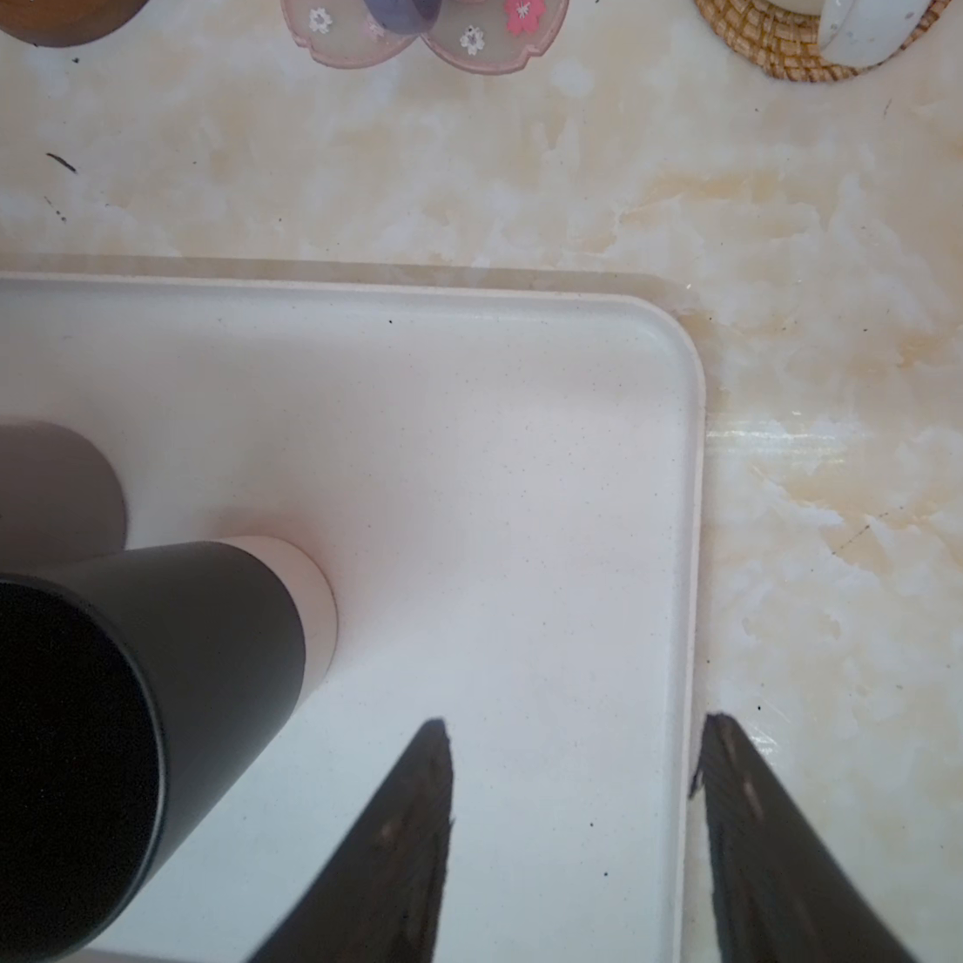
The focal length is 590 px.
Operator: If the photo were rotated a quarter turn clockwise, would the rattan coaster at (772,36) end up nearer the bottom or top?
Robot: bottom
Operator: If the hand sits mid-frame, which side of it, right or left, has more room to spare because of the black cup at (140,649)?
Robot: right
